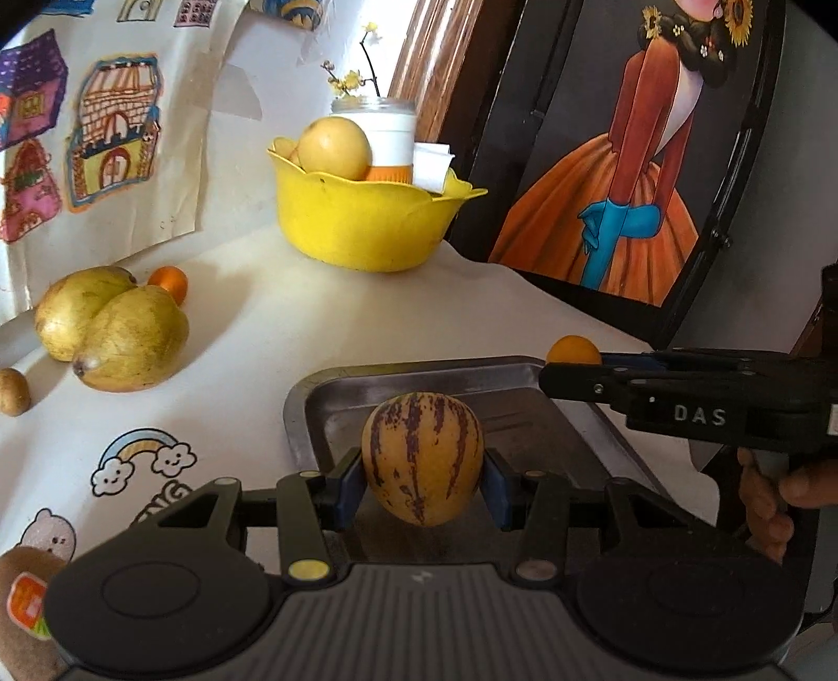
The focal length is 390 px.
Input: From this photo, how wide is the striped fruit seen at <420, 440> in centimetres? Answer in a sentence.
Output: The width across the striped fruit seen at <420, 440> works out to 4.1 cm.
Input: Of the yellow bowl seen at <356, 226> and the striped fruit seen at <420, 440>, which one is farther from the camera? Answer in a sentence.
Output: Comparing how far the striped fruit seen at <420, 440> and the yellow bowl seen at <356, 226> are from the camera, the farther is the yellow bowl.
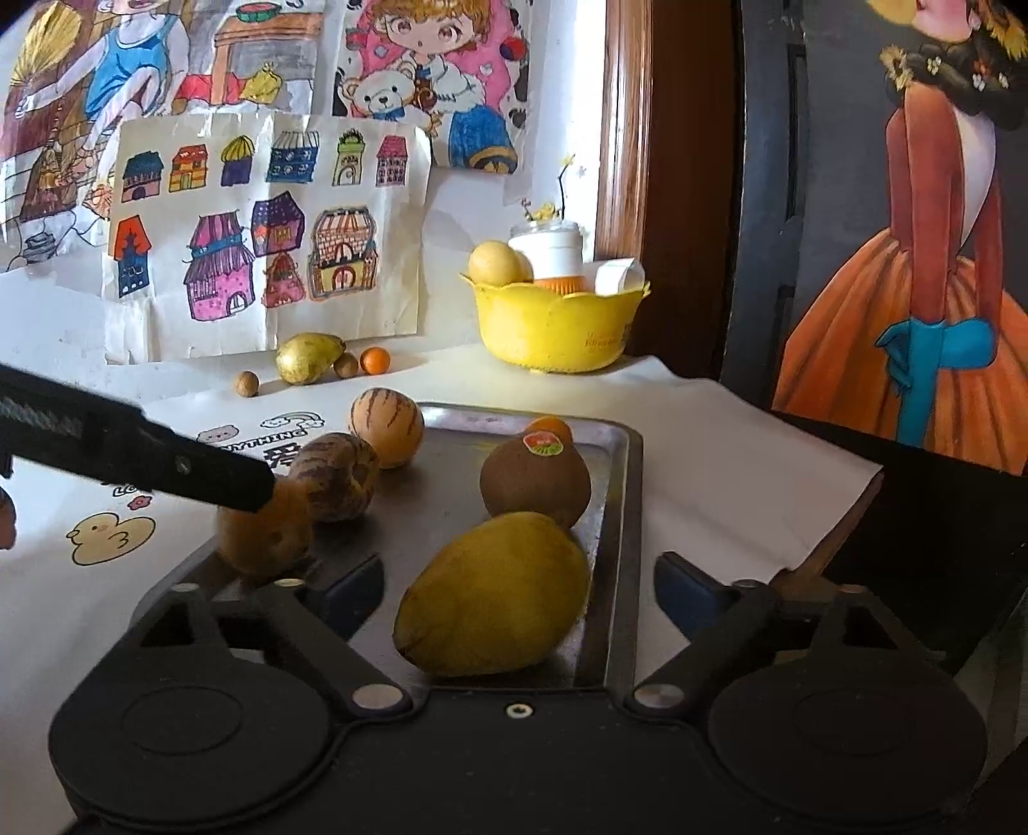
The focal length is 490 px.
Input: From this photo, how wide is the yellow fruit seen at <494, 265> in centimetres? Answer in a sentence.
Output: The width across the yellow fruit seen at <494, 265> works out to 5.5 cm.
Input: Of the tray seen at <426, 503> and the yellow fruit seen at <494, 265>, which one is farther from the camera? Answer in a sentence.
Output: Comparing how far the yellow fruit seen at <494, 265> and the tray seen at <426, 503> are from the camera, the farther is the yellow fruit.
